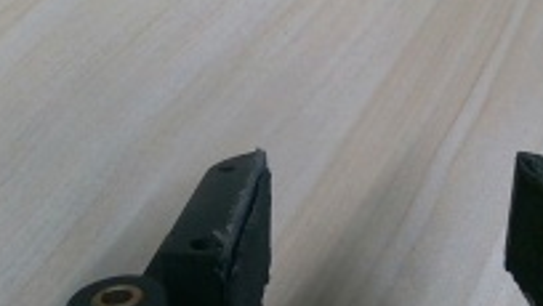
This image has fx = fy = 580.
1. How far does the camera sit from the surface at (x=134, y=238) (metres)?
The distance from the camera to the surface at (x=134, y=238) is 0.132m.
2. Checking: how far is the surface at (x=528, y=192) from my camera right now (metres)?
The camera is separated from the surface at (x=528, y=192) by 0.087m.
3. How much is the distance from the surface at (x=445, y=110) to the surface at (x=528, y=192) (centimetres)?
The Euclidean distance from the surface at (x=445, y=110) to the surface at (x=528, y=192) measures 6.7cm.
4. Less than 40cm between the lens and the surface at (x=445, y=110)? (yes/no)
yes
